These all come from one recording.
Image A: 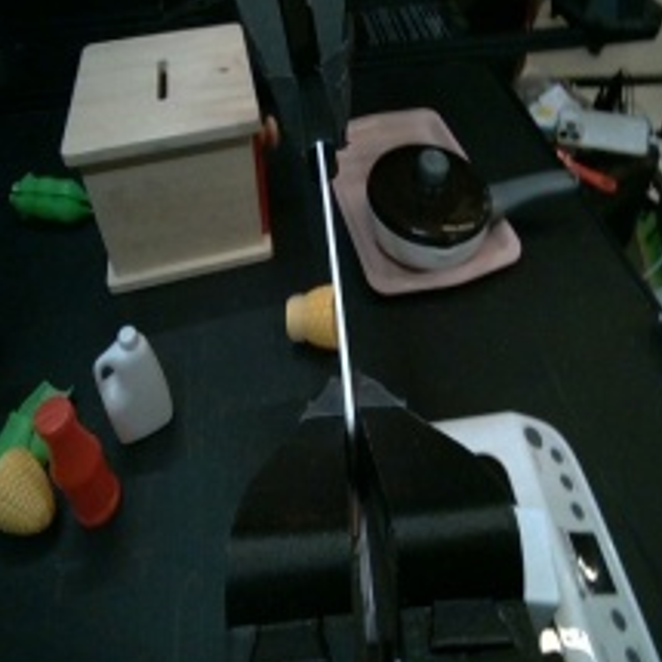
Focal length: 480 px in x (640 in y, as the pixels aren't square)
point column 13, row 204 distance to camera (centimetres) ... 44.6
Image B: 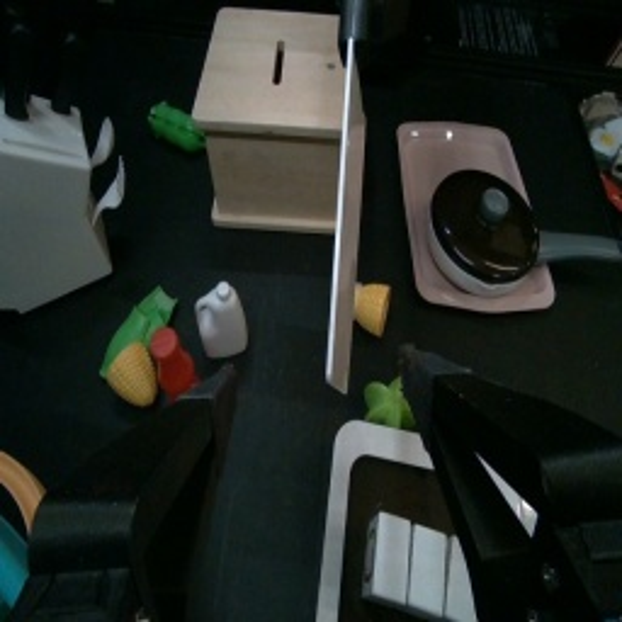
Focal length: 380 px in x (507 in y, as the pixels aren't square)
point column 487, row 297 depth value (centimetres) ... 37.0
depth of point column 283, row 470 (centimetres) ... 30.7
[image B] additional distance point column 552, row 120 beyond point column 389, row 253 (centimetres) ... 9.5
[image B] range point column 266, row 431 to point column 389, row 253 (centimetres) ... 18.8
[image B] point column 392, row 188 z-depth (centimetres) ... 43.7
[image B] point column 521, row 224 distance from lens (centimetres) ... 36.5
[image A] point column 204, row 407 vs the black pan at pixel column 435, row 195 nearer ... point column 204, row 407
